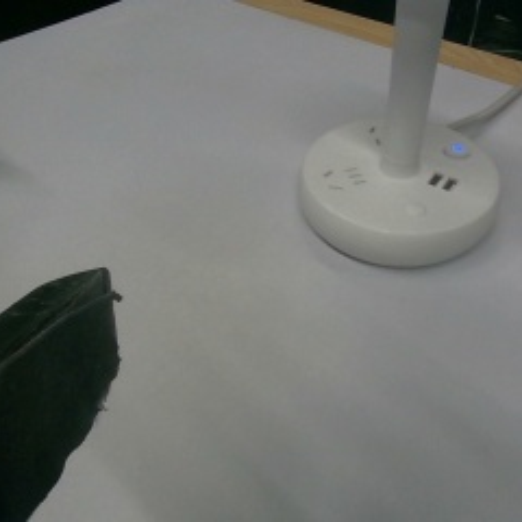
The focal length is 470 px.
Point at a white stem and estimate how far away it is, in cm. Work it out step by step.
Pixel: (409, 61)
Endpoints: (389, 82), (432, 90)
Span in pixels = sqrt((432 - 389)^2 + (90 - 82)^2) = 44 px
True span: about 2.2 cm
Depth = focal length * true span / span in pixels = 470 * 2.2 / 44 = 23.5 cm
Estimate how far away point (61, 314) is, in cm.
7.1
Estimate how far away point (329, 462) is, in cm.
19.2
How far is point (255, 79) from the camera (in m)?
0.42
